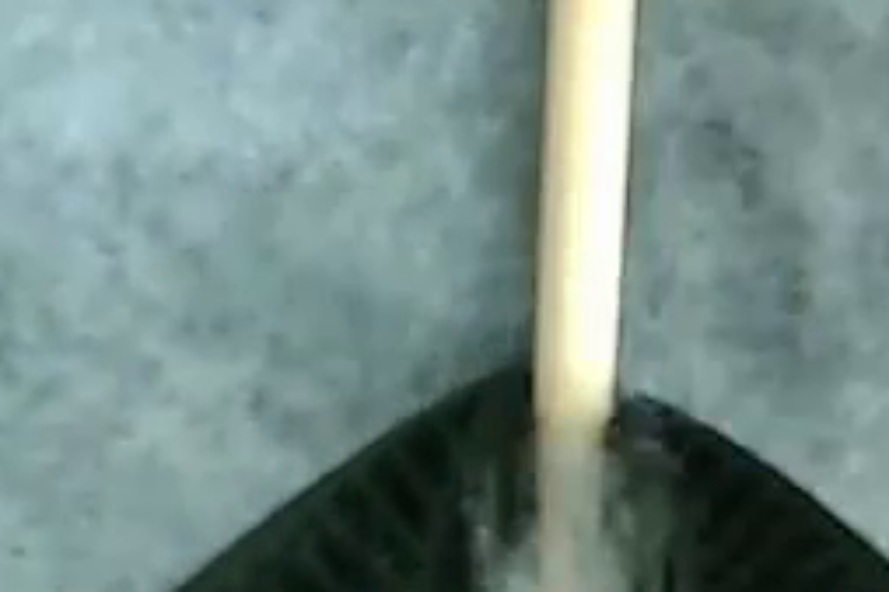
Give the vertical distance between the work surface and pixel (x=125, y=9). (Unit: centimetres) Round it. Relative to the work surface, the height of pixel (x=125, y=9) is 0 cm.
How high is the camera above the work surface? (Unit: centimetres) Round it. The camera is 11 cm above the work surface.
